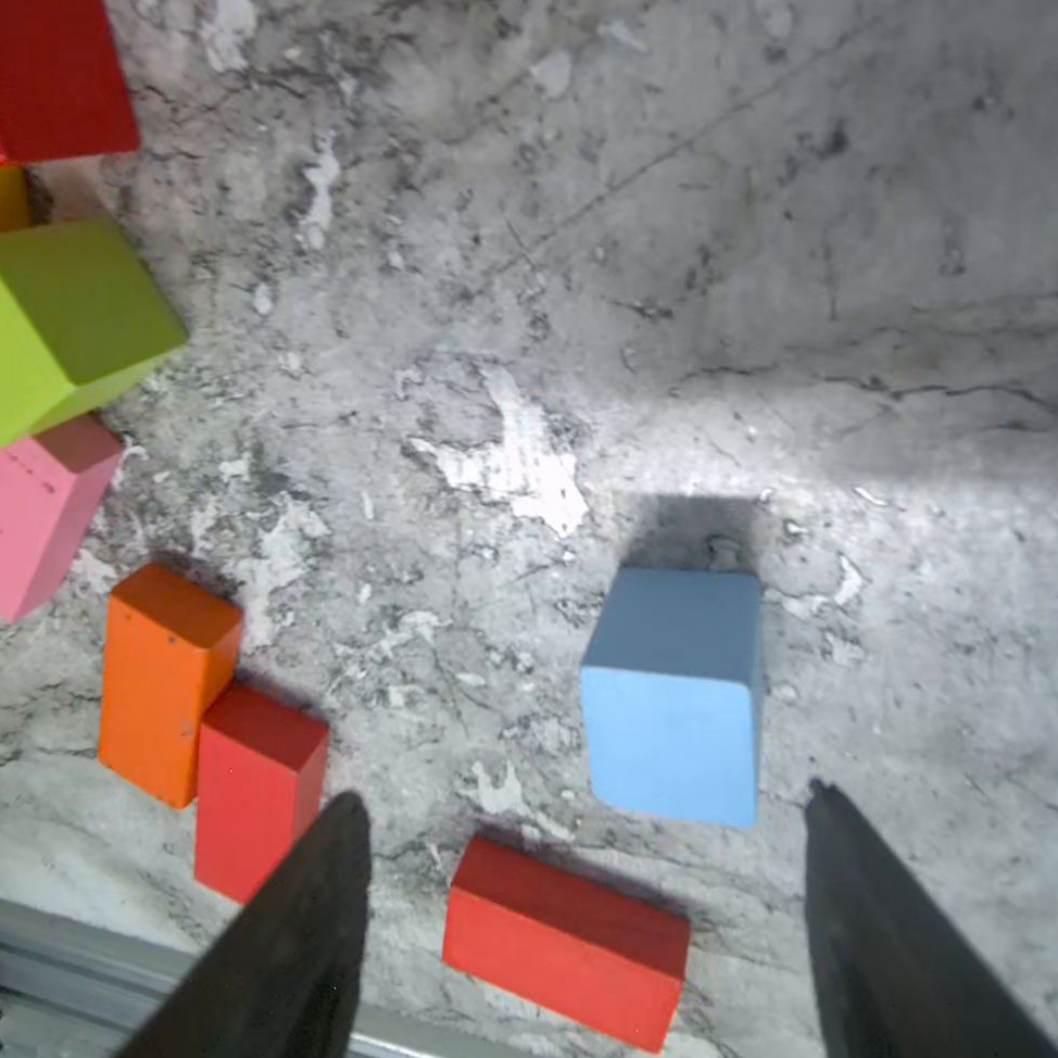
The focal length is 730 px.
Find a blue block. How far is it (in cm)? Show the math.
Pixel: (669, 677)
Edges: (582, 694), (759, 701)
Span in the image = sqrt((759 - 582)^2 + (701 - 694)^2) = 177 px
Physical span: about 3.0 cm
Depth = focal length * physical span / span in the image = 730 * 3.0 / 177 = 12.4 cm
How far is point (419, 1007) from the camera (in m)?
0.23
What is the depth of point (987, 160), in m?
0.11
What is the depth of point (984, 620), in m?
0.14
